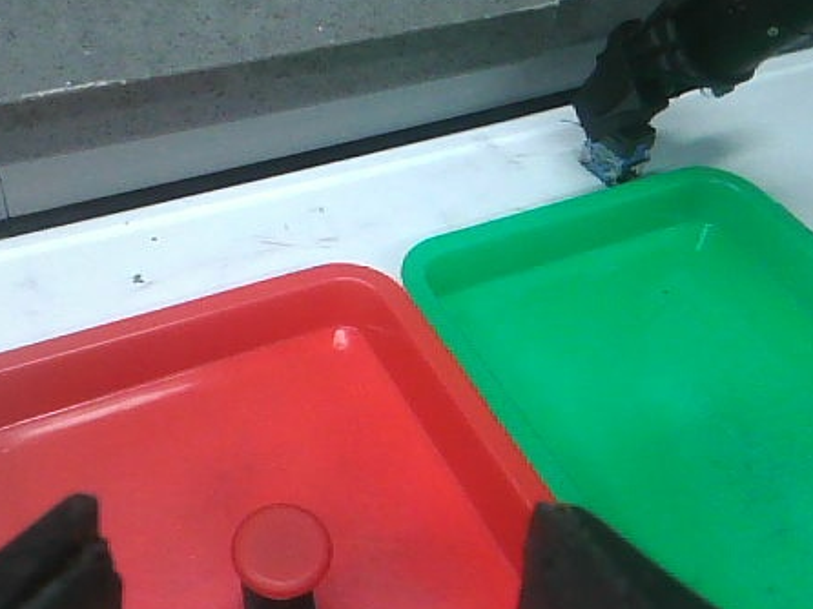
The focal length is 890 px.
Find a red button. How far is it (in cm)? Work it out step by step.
Pixel: (283, 547)
Edge pixels: (232, 551), (330, 551)
Size in the image = 330 - 232 = 98 px
Real size ≈ 3.7 cm
Depth = focal length · real size / size in the image = 890 · 3.7 / 98 = 33.6 cm
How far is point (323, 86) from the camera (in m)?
0.564
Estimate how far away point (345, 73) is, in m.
0.563
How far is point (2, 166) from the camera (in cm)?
51.4
